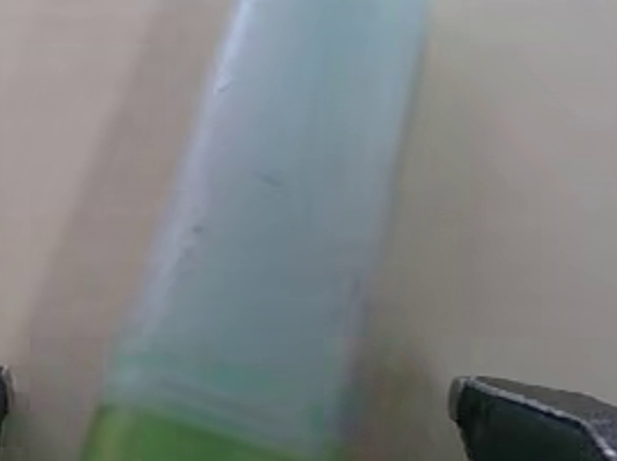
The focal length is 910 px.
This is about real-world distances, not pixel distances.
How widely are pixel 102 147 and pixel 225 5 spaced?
2.7 cm

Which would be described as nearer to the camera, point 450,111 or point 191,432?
point 191,432

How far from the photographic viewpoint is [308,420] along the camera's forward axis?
9.2cm

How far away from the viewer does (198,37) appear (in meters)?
0.120

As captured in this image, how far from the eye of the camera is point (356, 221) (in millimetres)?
102

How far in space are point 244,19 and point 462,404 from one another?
52 millimetres

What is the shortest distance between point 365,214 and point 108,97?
0.119 feet

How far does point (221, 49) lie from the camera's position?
0.363ft

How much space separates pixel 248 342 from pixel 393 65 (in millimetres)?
39

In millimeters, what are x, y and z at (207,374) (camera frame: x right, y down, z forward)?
(-10, 14, 89)

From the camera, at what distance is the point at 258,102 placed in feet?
0.345

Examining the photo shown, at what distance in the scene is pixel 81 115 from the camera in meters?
0.112

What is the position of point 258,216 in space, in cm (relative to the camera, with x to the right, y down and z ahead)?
(-0.6, -0.1, 9.9)

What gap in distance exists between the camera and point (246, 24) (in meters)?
0.110

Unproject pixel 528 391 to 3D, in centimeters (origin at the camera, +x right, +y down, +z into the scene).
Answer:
(2.2, 1.6, 9.5)

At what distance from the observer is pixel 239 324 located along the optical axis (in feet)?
0.307

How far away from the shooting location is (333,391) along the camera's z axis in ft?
0.310

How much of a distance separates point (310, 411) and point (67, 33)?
5.9 cm
